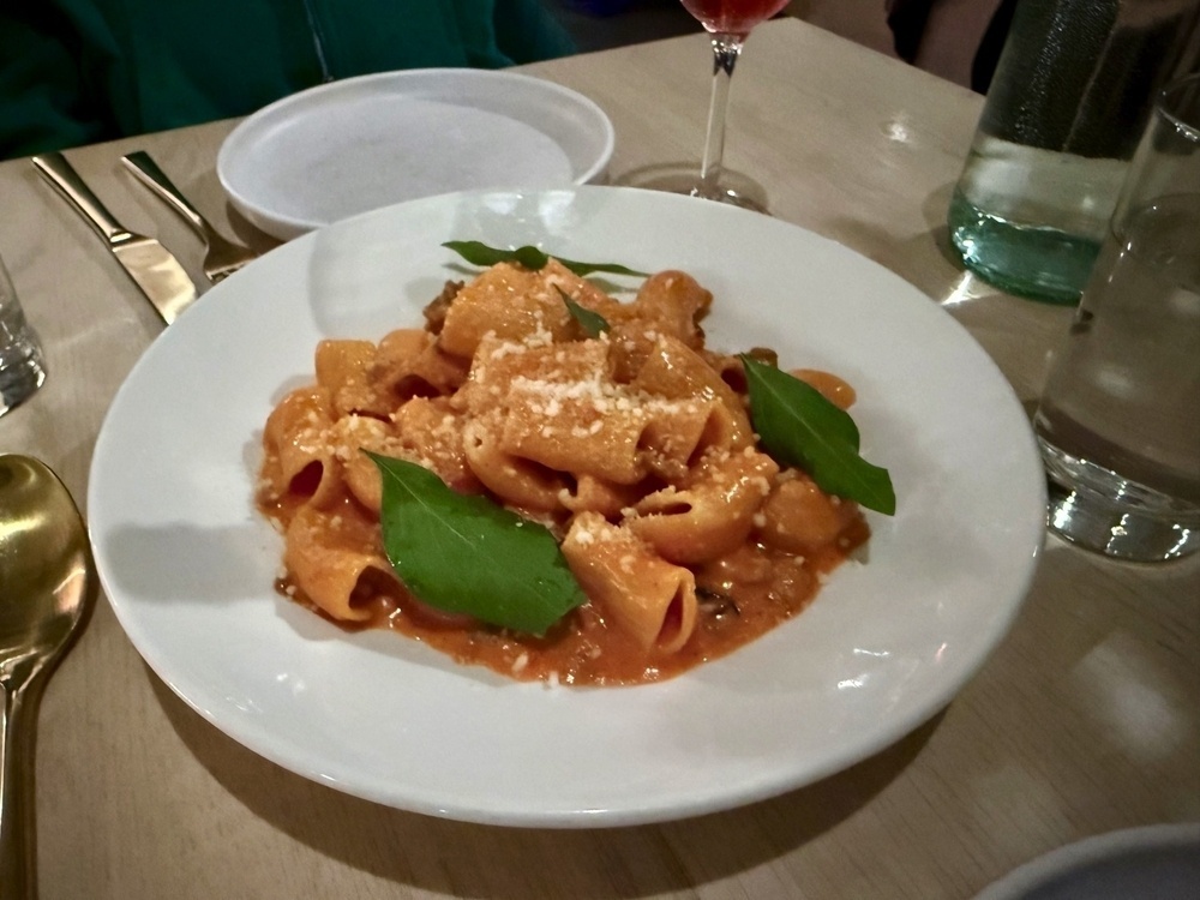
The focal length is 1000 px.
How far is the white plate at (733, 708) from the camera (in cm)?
24.0
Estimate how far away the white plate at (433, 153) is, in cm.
47.0
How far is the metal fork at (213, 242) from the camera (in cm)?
41.4
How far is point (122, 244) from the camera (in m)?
0.402
